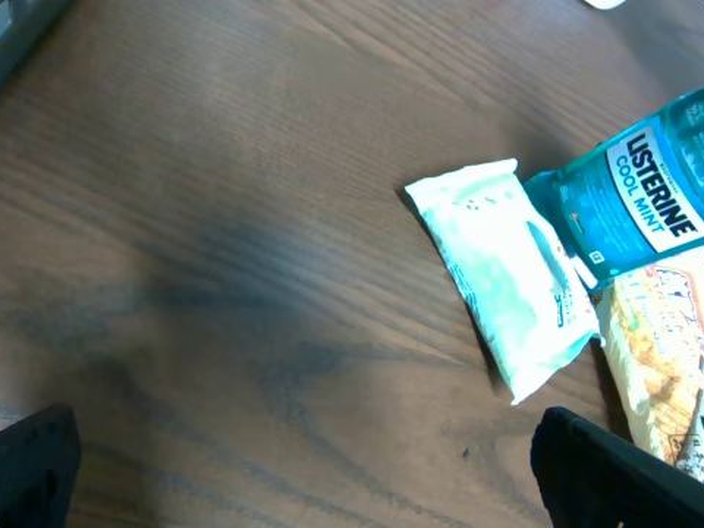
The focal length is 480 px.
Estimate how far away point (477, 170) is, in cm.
26.9
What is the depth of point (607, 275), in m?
0.258
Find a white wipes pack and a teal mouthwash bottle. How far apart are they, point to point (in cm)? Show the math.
White wipes pack: pixel (499, 247), depth ≈ 24.1 cm
Teal mouthwash bottle: pixel (662, 192), depth ≈ 22.2 cm
Difference in the image plane ≈ 7.4 cm
Depth difference = 24.1 − 22.2 = 1.9 cm
Straight-line distance = √(difference in the image plane² + depth difference²) = √(7.4² + 1.9²) = 7.6 cm
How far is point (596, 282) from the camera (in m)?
0.264
